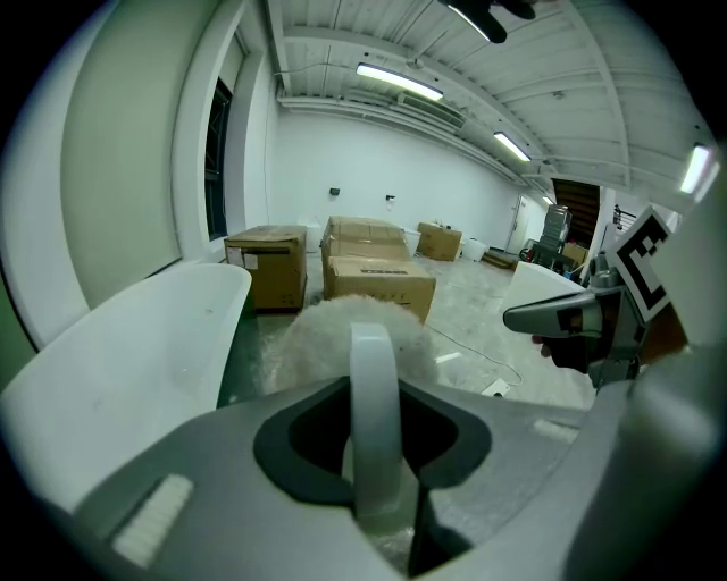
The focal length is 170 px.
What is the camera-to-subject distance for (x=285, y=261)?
95.7cm

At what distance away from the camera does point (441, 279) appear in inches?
86.00

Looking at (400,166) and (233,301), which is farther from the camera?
(400,166)

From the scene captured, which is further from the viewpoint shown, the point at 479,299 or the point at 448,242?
the point at 448,242

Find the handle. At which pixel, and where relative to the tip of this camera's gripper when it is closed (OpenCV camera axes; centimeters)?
(374, 410), offset (-0.4, 0.0, -3.8)

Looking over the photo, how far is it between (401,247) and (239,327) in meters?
1.050

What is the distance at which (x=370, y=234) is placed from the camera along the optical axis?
111.0 cm

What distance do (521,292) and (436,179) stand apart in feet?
9.411

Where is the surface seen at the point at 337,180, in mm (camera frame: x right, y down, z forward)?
(-461, -1962, 2621)

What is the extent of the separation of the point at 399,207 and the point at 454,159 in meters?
1.740

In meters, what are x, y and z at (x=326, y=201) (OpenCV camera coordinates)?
(-0.663, -1.628, 2.734)

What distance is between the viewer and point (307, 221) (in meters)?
2.521

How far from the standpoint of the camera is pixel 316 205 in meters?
2.712

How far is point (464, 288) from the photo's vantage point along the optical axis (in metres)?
2.003

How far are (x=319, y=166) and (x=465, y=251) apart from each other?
3654mm

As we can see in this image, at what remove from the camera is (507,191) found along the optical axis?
356.5cm

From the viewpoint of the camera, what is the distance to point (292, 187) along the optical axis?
2447 millimetres

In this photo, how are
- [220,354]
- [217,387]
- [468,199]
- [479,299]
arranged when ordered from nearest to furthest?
[217,387] < [220,354] < [479,299] < [468,199]
